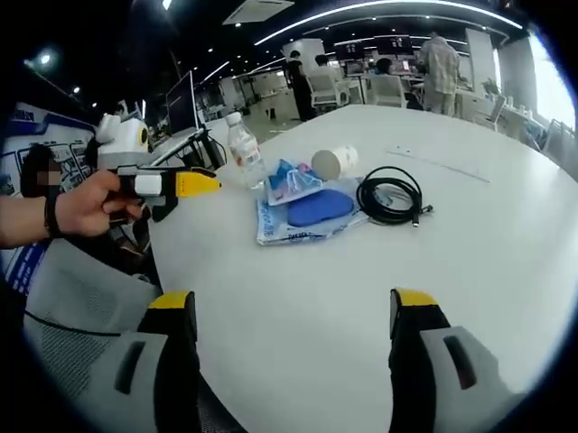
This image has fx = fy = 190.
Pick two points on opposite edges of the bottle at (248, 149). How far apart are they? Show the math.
Physical span: about 5.6 cm
Edge pixels: (233, 156), (258, 145)
Span in pixels = sqrt((258 - 233)^2 + (156 - 145)^2) = 27 px
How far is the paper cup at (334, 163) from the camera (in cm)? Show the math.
Physical span: about 5.2 cm
Edge pixels: (333, 150), (337, 178)
Span in pixels = sqrt((337 - 333)^2 + (178 - 150)^2) = 28 px
Depth = focal length * physical span / span in pixels = 190 * 5.2 / 28 = 35.3 cm
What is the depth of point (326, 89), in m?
2.465
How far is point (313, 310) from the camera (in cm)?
18.8
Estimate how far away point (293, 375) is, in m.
0.135
